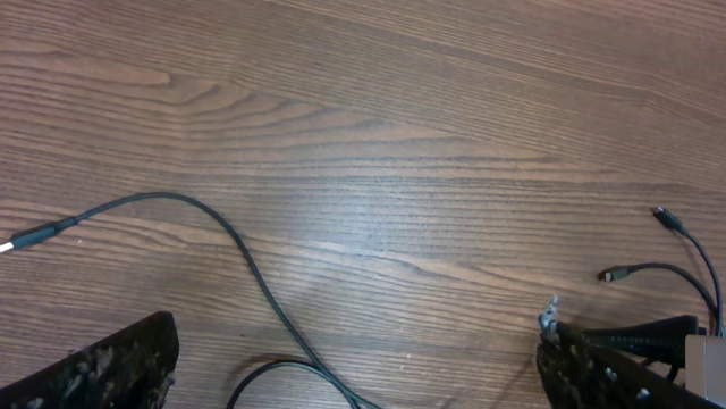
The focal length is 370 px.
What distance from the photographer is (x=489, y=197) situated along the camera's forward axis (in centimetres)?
35.1

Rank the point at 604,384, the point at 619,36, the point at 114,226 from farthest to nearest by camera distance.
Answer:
the point at 619,36 > the point at 114,226 > the point at 604,384

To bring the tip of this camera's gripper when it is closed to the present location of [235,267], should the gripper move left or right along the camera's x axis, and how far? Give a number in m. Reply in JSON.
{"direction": "left", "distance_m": 0.102}

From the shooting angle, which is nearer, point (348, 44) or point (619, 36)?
point (348, 44)

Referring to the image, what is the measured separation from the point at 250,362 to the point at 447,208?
0.212 metres

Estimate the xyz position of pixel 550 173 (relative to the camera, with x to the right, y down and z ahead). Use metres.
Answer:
(0.188, -0.032, 0.370)

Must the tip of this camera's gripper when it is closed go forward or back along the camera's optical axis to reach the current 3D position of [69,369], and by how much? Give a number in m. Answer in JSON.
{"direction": "back", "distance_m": 0.031}

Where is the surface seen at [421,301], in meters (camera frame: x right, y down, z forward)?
(0.050, 0.084, 0.322)

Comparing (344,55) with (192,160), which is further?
(344,55)

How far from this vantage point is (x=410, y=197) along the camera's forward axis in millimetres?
334

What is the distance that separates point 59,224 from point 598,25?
0.557 m

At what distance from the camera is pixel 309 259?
0.307 metres

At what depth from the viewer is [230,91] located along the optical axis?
316 millimetres

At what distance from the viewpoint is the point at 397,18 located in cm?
36.1

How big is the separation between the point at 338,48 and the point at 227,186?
0.163 metres

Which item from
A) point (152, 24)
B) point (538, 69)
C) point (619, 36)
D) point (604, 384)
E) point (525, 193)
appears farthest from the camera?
point (619, 36)

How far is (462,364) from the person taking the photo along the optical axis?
321 millimetres

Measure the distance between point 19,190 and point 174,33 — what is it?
170 mm

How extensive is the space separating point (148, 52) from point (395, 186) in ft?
0.782

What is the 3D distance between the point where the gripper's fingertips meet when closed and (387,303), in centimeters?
22.7

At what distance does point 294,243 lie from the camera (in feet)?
1.007

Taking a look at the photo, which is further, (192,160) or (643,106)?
(643,106)

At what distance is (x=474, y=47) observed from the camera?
375mm

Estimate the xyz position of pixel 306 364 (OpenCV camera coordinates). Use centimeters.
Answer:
(-4.6, 12.7, 29.3)

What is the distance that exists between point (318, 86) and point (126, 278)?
0.220 m

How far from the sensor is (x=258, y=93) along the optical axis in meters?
0.320

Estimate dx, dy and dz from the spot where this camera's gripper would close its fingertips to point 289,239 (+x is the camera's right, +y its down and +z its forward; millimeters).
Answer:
(-61, -5, 211)
